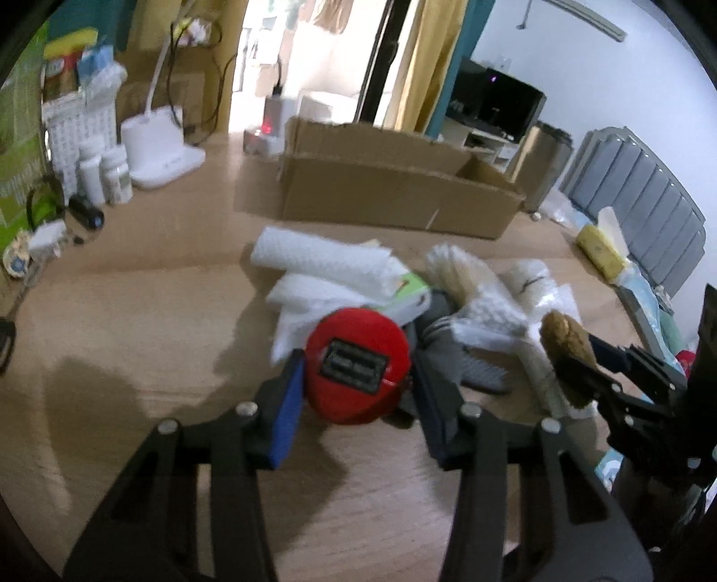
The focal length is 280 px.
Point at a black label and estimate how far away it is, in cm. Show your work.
Location: (349, 364)
Endpoints: (326, 355), (383, 376)
Span in the image = √((383 - 326)² + (376 - 355)²) = 61 px
True span ≈ 2.2 cm
Depth = focal length · true span / span in the image = 280 · 2.2 / 61 = 10.1 cm
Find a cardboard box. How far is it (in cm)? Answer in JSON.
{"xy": [352, 172], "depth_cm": 20.4}
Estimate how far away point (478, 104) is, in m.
1.41
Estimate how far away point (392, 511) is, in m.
0.10
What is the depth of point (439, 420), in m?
0.07
